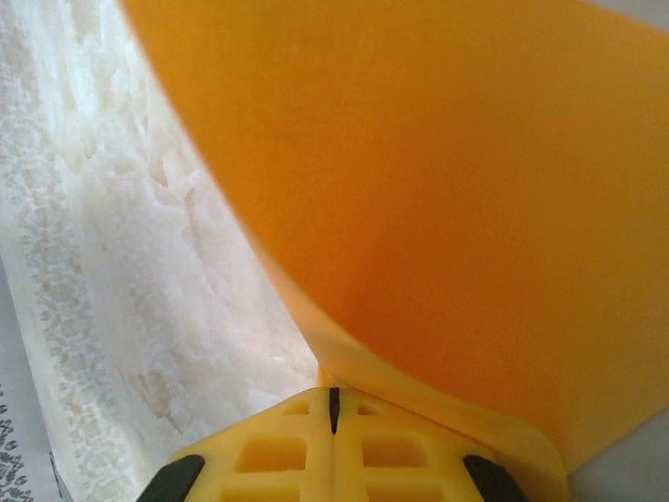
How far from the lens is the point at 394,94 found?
2.65 inches

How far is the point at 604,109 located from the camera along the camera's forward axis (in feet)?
0.161

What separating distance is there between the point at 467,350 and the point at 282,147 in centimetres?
5.5

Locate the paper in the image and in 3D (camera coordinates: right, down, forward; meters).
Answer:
[439, 209], at (0.017, -0.007, 0.066)

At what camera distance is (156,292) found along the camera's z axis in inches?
6.54

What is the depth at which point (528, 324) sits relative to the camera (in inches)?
2.38

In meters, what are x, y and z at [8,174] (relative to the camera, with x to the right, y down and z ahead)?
(-0.295, -0.074, 0.368)

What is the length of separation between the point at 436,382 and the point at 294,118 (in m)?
0.058

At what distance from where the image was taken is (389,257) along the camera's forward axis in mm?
75

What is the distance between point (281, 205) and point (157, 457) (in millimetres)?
191

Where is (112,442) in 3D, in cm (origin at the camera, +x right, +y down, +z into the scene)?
(-16.0, 13.5, 29.2)

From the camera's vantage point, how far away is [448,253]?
0.219 feet

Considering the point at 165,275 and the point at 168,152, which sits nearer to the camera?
the point at 168,152

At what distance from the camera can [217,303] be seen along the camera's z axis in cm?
13.0

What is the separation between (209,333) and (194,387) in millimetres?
34

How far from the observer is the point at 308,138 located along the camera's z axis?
3.25 inches

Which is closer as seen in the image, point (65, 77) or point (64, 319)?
point (65, 77)

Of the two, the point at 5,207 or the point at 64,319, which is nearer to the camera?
the point at 64,319
